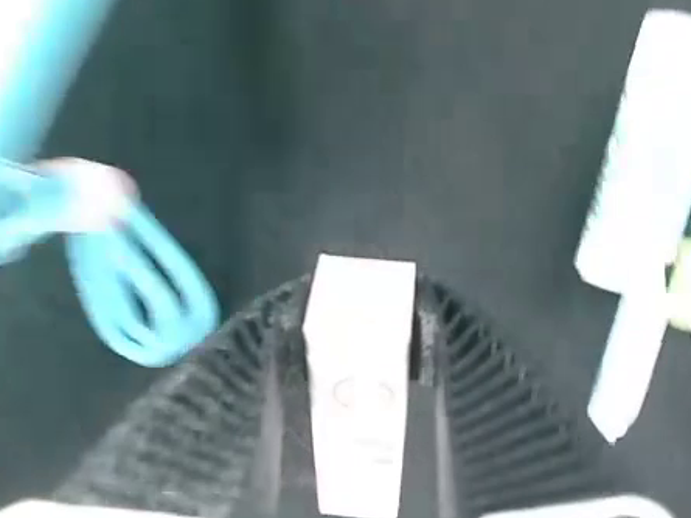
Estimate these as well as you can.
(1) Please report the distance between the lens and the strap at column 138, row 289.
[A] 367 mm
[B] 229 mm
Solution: B
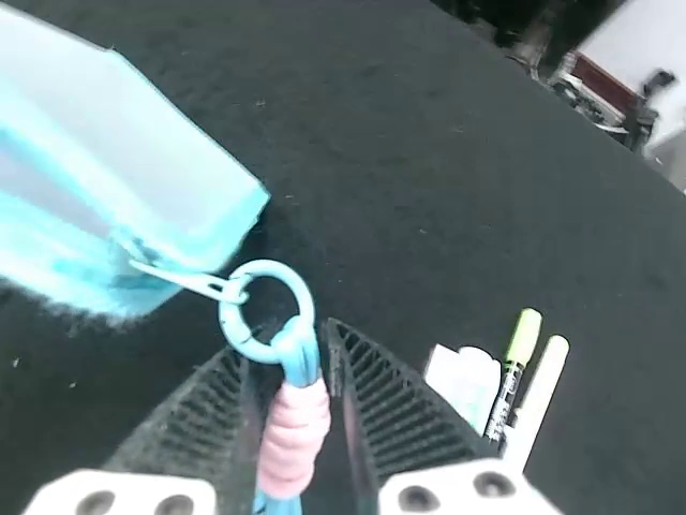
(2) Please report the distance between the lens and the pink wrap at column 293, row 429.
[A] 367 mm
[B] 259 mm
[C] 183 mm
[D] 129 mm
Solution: D
